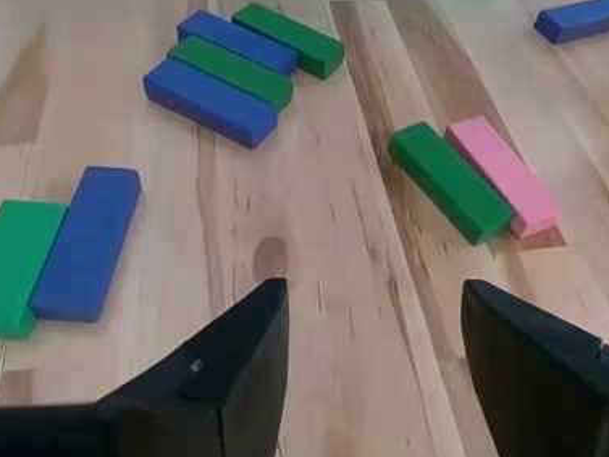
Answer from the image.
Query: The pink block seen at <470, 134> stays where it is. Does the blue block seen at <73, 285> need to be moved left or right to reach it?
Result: right
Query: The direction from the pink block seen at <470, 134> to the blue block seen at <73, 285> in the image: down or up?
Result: down
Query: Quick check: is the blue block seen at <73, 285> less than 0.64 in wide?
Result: no
